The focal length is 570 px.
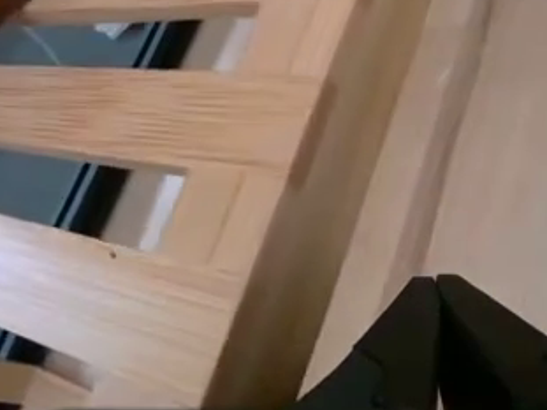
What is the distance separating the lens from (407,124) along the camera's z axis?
0.927ft

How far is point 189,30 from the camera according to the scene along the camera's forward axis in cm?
39.9

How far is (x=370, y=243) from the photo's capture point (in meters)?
0.27

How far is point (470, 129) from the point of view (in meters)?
0.26

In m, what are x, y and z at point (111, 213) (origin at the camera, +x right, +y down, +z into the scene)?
(-0.097, 0.006, 0.373)

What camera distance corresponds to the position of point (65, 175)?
1.298 feet

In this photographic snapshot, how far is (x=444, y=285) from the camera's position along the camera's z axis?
9.7 cm

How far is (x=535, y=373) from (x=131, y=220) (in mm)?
321

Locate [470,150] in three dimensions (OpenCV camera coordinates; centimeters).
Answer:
(9.3, -2.6, 25.8)

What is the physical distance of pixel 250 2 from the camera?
111 mm

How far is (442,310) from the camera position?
3.44 inches

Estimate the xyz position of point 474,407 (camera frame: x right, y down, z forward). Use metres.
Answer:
(0.028, 0.028, 0.075)

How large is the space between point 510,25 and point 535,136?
0.07 metres

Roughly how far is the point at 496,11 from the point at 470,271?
139mm

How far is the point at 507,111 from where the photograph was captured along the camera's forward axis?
0.25 meters

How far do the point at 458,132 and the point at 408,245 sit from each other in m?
0.06

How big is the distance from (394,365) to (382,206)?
0.686 feet
